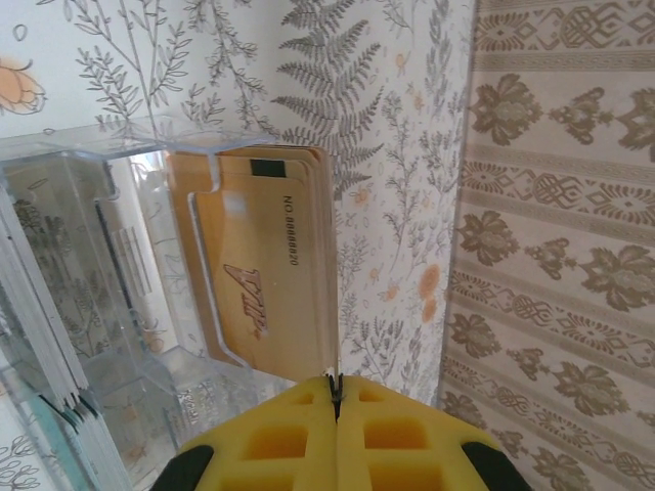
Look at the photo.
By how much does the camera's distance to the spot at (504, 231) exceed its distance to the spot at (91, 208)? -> By about 25.2 cm.
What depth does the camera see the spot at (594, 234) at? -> Depth: 37.5 cm.
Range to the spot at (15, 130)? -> Estimated at 16.2 cm.
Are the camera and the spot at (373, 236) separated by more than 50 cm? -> no
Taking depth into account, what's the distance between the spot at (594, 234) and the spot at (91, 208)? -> Approximately 40.8 cm.
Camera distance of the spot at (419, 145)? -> About 35.4 cm from the camera.
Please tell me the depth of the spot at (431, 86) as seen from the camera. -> 34.1 cm from the camera.
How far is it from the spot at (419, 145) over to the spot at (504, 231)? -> Best guess: 16.1 cm.
